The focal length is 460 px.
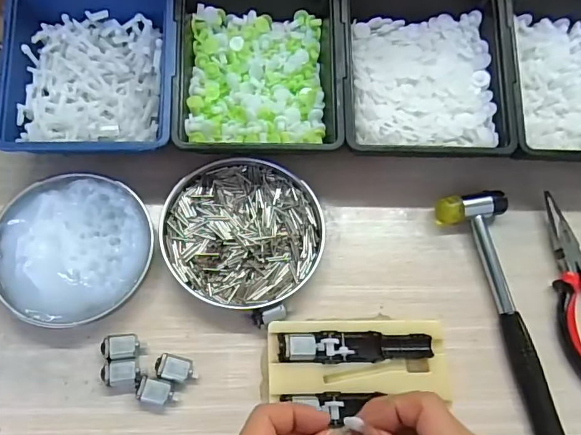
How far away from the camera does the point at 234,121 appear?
42.0cm

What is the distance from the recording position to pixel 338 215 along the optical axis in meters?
0.425

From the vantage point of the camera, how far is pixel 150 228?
0.379 meters

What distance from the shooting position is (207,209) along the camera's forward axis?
400 mm

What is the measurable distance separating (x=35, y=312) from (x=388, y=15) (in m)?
0.413

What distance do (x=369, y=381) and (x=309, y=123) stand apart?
0.723ft

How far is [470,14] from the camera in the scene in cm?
45.5

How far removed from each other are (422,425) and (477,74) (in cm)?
31.3

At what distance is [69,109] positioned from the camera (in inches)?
15.87

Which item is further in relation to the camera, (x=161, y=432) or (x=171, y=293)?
(x=171, y=293)

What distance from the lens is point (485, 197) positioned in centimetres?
42.1

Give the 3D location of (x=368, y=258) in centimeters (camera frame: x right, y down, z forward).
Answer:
(6.8, 3.7, 41.1)

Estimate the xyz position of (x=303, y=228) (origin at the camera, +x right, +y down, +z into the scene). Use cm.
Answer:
(1.0, 1.0, 40.1)

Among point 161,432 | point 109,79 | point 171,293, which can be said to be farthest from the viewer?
point 109,79

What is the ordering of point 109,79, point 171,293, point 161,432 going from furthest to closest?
point 109,79
point 171,293
point 161,432

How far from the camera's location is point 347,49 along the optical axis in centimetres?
41.4

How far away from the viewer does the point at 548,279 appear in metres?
0.416

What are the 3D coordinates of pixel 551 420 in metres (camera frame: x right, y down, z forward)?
(0.200, 0.158, 0.364)

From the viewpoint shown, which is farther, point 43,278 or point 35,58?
point 35,58

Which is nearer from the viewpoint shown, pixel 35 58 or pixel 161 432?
pixel 161 432

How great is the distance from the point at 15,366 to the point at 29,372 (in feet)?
0.043

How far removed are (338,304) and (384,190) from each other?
17.3cm

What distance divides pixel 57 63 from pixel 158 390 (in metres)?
0.306
